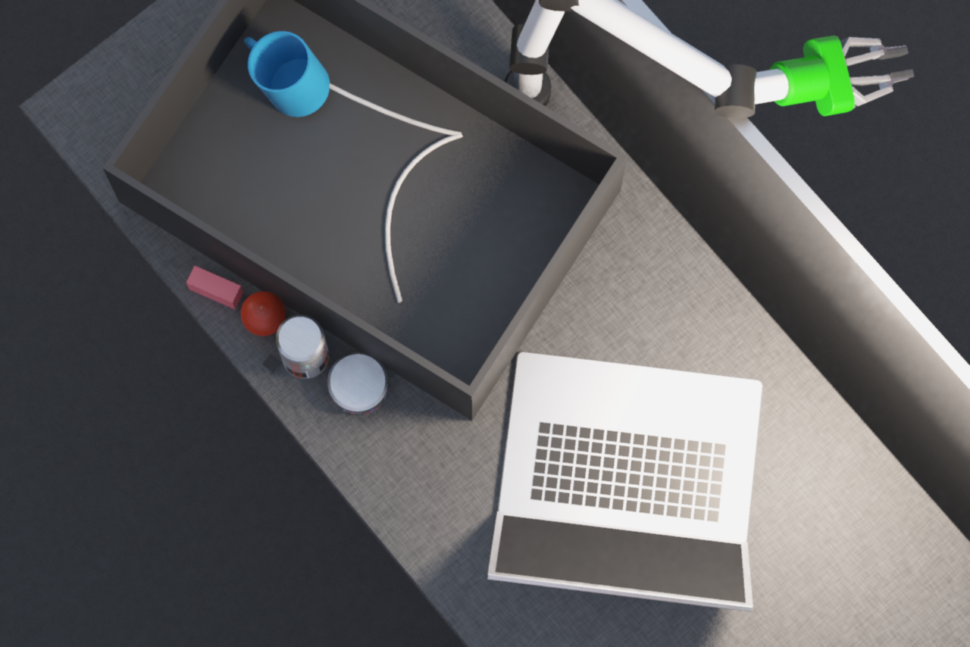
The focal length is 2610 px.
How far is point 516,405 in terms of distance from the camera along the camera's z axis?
3663 mm

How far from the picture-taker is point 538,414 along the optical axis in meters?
3.660

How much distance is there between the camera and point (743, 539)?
3621 millimetres

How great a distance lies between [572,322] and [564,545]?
34.6 cm

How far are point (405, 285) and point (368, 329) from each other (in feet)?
0.662

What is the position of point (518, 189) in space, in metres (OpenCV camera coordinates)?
(0.048, -0.192, 3.745)

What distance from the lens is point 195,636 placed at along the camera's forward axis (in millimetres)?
4405

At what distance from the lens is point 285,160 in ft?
12.318

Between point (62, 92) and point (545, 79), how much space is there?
2.298 ft

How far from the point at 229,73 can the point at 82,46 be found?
93.7 cm

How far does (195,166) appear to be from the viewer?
12.310ft

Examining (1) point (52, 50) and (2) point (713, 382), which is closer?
(2) point (713, 382)

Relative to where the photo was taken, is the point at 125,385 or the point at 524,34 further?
the point at 125,385

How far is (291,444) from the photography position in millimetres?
4481

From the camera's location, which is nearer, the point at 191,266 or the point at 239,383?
the point at 191,266

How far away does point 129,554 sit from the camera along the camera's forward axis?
14.555 feet

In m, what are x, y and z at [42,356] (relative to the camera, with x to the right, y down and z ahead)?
(-0.766, 0.057, 4.516)
